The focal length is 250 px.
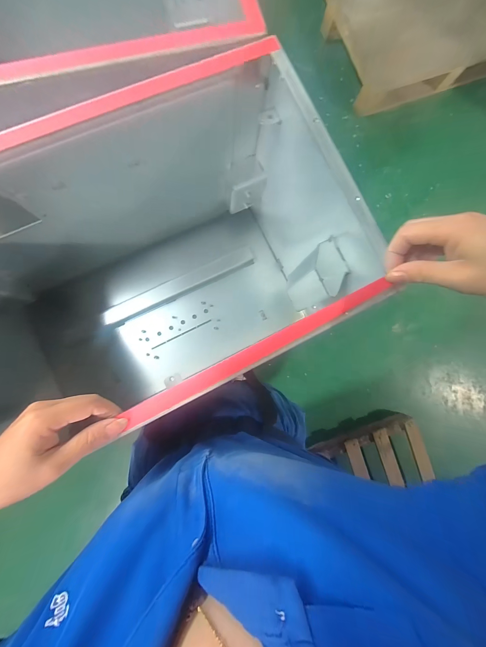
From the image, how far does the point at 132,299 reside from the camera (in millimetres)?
525

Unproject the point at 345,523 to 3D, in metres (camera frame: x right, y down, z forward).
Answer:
(0.075, 0.148, 0.182)

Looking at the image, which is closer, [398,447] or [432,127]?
[398,447]

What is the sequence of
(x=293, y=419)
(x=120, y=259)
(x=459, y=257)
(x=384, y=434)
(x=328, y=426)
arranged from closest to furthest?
(x=459, y=257)
(x=293, y=419)
(x=120, y=259)
(x=384, y=434)
(x=328, y=426)

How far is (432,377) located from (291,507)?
164.8 centimetres

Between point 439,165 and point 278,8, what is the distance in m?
1.336

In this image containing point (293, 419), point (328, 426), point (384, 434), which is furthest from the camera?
point (328, 426)

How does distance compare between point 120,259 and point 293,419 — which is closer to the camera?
point 293,419

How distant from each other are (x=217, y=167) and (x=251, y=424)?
0.426 m

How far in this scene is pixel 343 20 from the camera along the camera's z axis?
53.17 inches

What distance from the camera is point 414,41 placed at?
55.39 inches

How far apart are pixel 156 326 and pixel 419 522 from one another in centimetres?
49.0

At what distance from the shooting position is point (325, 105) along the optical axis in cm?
139.3

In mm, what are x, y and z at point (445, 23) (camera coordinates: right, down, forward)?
(1127, -1677, 1375)

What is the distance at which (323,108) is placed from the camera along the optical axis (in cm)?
138.6

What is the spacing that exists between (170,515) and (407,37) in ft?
7.770

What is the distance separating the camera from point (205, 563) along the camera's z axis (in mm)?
168

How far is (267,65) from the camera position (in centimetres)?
29.4

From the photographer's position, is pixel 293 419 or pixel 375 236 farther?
pixel 293 419

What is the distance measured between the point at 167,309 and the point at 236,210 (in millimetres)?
250

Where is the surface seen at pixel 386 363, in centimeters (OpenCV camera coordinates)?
(72.8, 20.4, 125.3)

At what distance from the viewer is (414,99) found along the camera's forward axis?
4.754ft

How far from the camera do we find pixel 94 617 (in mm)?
156
